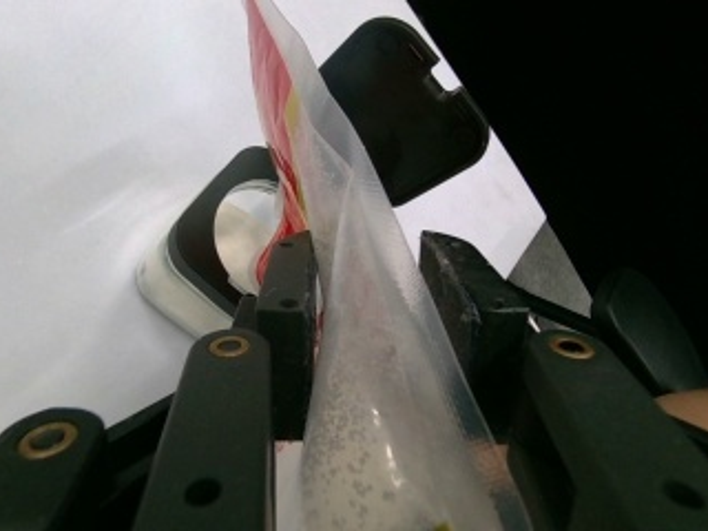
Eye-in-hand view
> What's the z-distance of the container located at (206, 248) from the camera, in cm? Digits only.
19.6
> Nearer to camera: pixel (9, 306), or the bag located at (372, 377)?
bag located at (372, 377)
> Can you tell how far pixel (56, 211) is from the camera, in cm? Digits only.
23.7
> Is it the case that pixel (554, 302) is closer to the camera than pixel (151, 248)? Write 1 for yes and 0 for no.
0
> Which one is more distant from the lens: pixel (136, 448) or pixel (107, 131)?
pixel (107, 131)
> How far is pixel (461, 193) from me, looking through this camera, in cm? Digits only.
43.2
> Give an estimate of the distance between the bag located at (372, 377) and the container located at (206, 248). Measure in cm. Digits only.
13.7
